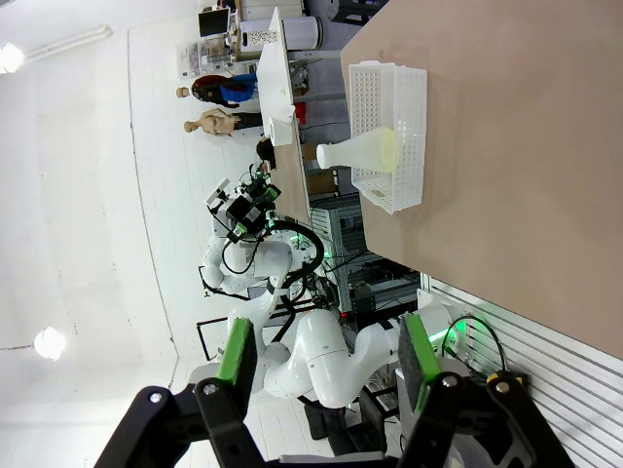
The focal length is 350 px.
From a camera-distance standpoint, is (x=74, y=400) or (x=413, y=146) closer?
(x=413, y=146)

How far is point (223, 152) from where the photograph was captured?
433.6 centimetres

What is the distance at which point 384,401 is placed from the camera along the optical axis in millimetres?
2595

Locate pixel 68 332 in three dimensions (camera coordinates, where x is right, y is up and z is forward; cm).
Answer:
(-329.4, -126.9, 386.8)

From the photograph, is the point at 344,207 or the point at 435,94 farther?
the point at 344,207

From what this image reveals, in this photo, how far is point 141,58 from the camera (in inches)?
149.43

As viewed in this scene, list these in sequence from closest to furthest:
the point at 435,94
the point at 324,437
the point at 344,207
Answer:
1. the point at 435,94
2. the point at 344,207
3. the point at 324,437

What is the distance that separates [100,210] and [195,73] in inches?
82.65

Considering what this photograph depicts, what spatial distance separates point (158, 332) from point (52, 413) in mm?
1833

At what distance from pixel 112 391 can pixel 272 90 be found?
11.937 feet

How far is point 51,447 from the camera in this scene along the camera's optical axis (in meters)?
2.23

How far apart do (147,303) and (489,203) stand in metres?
4.49

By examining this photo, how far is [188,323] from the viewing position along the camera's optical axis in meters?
4.38

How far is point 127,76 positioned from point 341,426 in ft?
14.99

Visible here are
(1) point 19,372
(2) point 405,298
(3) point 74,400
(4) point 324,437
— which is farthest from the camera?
(1) point 19,372

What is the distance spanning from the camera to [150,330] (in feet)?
13.85

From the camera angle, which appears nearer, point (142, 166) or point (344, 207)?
point (344, 207)

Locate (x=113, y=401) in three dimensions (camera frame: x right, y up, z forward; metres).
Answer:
(-2.198, -1.789, 3.191)

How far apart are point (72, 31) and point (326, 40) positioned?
11.441ft

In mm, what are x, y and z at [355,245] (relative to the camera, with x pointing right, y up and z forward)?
(284, -42, 2324)

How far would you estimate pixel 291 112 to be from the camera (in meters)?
1.64

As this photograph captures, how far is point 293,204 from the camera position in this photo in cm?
202.7

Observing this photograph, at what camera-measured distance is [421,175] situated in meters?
0.67
